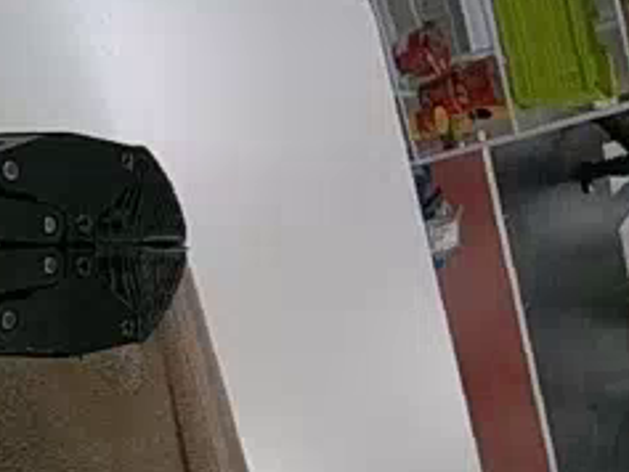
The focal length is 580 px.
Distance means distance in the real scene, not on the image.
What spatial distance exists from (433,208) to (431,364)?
5.620 feet

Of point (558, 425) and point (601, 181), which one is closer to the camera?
point (558, 425)

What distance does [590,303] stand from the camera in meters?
4.277

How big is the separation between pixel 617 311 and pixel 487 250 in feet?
9.781

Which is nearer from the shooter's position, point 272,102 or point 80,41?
point 80,41

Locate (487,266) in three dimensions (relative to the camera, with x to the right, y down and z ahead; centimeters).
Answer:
(85.1, 15.1, 276.1)

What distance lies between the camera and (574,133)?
480.8 cm

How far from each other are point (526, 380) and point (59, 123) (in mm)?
3064

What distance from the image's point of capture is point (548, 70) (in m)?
1.278

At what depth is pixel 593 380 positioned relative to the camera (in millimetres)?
3993

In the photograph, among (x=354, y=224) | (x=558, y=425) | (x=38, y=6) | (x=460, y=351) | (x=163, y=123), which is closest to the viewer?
(x=38, y=6)

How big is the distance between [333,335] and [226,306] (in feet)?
0.323

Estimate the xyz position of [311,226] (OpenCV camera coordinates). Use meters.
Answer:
(-0.001, -0.006, 0.400)

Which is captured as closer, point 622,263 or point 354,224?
point 354,224

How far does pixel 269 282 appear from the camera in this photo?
1.175 feet

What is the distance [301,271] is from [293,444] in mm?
108

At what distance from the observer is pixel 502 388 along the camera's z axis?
2.678 meters

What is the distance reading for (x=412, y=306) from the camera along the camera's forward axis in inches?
19.31

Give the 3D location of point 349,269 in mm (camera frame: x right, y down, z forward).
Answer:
(26, 25, 427)

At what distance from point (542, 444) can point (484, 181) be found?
4.788 ft

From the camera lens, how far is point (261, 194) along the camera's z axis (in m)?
0.365

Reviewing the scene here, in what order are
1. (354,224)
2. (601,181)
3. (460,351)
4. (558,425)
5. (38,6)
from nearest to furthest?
1. (38,6)
2. (354,224)
3. (460,351)
4. (558,425)
5. (601,181)

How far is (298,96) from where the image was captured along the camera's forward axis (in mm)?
413
